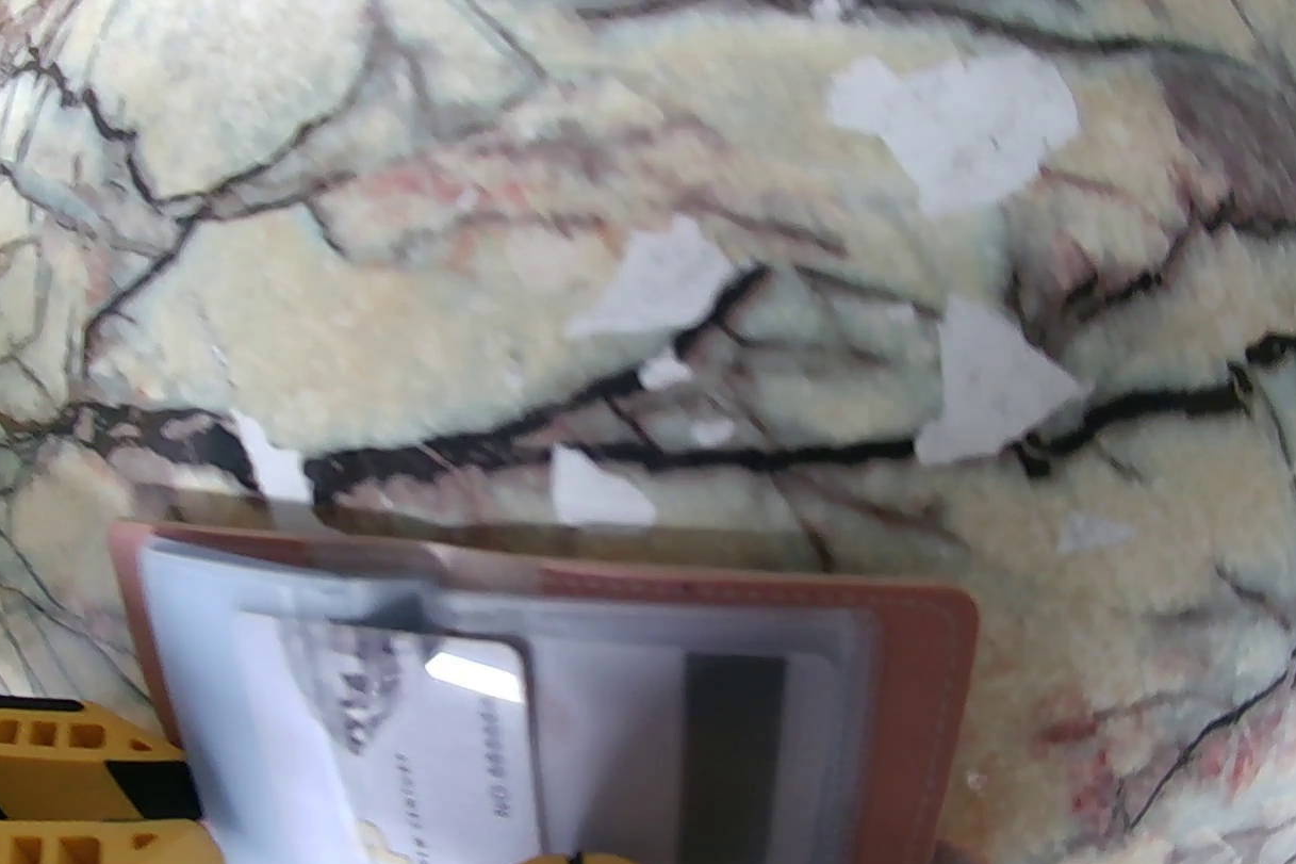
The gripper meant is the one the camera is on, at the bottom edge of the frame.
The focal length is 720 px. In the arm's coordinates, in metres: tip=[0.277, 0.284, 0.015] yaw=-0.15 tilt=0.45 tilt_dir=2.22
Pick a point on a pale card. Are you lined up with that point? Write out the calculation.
Pale card: pixel (444, 767)
Spot straight below the gripper: (612, 807)
Error right in the image ≈ -0.027 m
Error up in the image ≈ 0.002 m
Image right, in the arm's axes = (cos(yaw), sin(yaw)) = (cos(-0.15), sin(-0.15)) = (0.989, -0.149)
Image up, in the arm's axes = (-sin(yaw), cos(yaw)) = (0.149, 0.989)
Move = error right × image right + error up × image up = -0.027 × (0.989, -0.149) + 0.002 × (0.149, 0.989) = (-0.026, 0.006) m
Goal = tip + move = (0.277, 0.284) + (-0.026, 0.006) = (0.251, 0.290) m
Distance to move = √((-0.026)² + 0.006²) = 0.027 m
Lined up (within 0.02 m)? 0.027 ≥ 0.02, so no
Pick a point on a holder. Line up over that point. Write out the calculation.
Holder: pixel (915, 691)
Spot straight below the gripper: (612, 807)
Error right in the image ≈ 0.040 m
Error up in the image ≈ 0.021 m
Image right, in the arm's axes = (cos(yaw), sin(yaw)) = (cos(-0.15), sin(-0.15)) = (0.989, -0.149)
Image up, in the arm's axes = (-sin(yaw), cos(yaw)) = (0.149, 0.989)
Move = error right × image right + error up × image up = 0.040 × (0.989, -0.149) + 0.021 × (0.149, 0.989) = (0.043, 0.015) m
Goal = tip + move = (0.277, 0.284) + (0.043, 0.015) = (0.320, 0.299) m
Distance to move = √(0.043² + 0.015²) = 0.046 m
Lined up already (within 0.02 m)? 0.046 ≥ 0.02, so no
